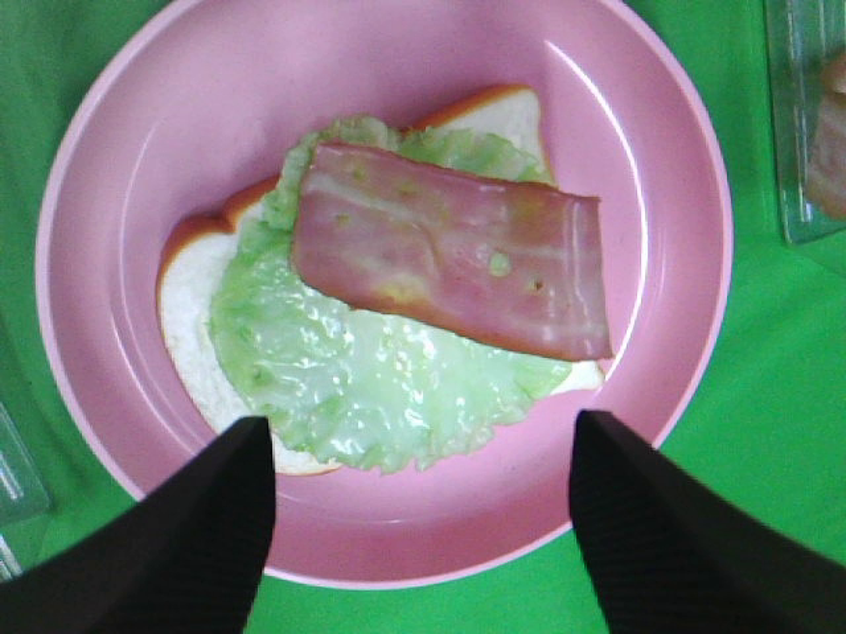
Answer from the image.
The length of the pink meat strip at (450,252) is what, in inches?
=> 3.4 in
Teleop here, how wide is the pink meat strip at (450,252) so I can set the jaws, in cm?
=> 4.2 cm
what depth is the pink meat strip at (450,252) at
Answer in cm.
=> 17.4 cm
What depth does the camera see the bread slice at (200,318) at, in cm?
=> 19.6 cm
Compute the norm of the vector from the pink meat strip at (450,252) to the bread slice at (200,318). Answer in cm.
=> 7.9 cm
